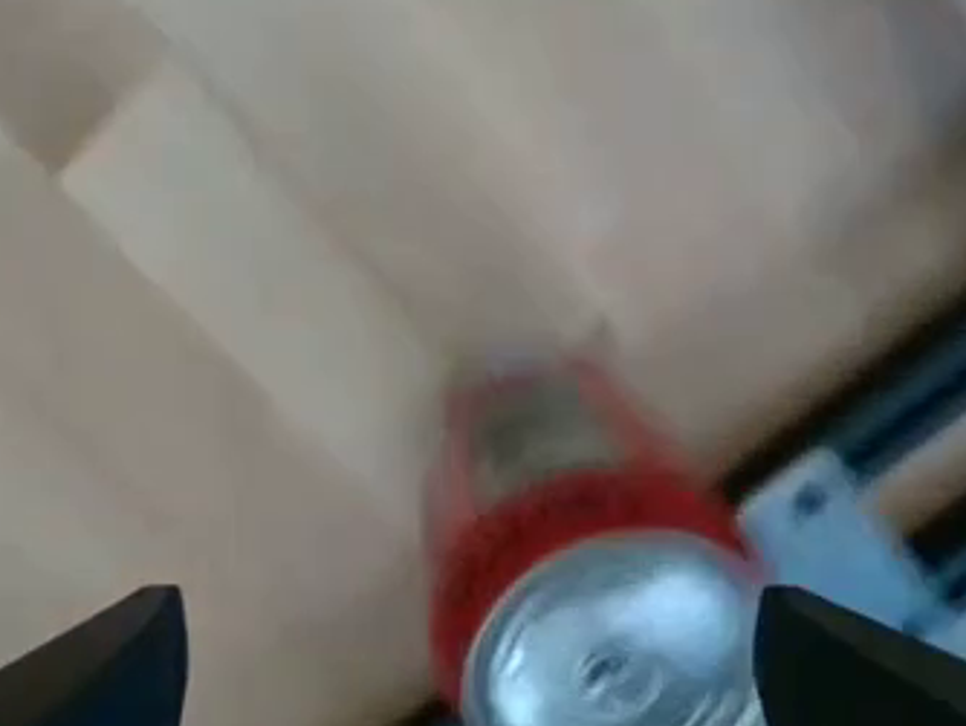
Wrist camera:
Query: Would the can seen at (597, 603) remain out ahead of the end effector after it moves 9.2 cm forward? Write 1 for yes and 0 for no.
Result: 0
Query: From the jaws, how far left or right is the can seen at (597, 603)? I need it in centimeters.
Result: 2.4 cm right.
